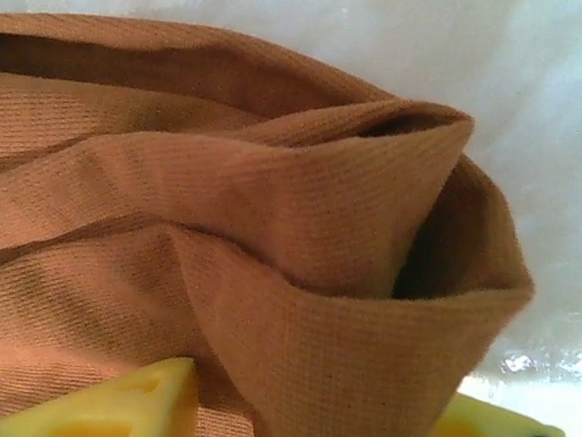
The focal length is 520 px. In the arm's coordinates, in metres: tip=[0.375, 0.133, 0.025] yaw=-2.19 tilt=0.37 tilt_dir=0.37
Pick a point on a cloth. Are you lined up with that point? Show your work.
Cloth: at (364, 247)
Going straight down, the gripper lands at: (262, 382)
Offset right in the picture ≈ 0.019 m
Offset up in the picture ≈ 0.035 m
Picture right, in the arm's axes = (cos(yaw), sin(yaw)) = (cos(-2.19), sin(-2.19)) = (-0.580, -0.814)
Picture up, in the arm's axes = (-sin(yaw), cos(yaw)) = (0.814, -0.580)
Move = offset right × picture right + offset up × picture up = 0.019 × (-0.580, -0.814) + 0.035 × (0.814, -0.580) = (0.017, -0.036) m
Goal = tip + move = (0.375, 0.133) + (0.017, -0.036) = (0.392, 0.097) m
Distance to move = √(0.017² + (-0.036)²) = 0.040 m
Lined up (within 0.02 m)? 0.040 ≥ 0.02, so no
